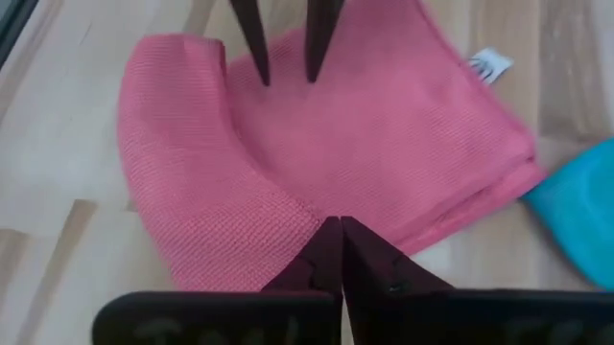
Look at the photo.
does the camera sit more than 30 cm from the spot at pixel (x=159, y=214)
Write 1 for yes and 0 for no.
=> 0
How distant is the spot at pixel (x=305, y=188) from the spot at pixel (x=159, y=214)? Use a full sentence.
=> Measured point to point, the spot at pixel (x=159, y=214) and the spot at pixel (x=305, y=188) are 7.5 cm apart.
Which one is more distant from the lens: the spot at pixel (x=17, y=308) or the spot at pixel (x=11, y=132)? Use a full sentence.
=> Of the spot at pixel (x=17, y=308) and the spot at pixel (x=11, y=132), the camera is farther from the spot at pixel (x=11, y=132).
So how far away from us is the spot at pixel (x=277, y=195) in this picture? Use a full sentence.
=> Relative to the camera, the spot at pixel (x=277, y=195) sits at a depth of 13.8 cm.
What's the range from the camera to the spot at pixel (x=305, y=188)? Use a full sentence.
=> The distance from the camera to the spot at pixel (x=305, y=188) is 17.4 cm.
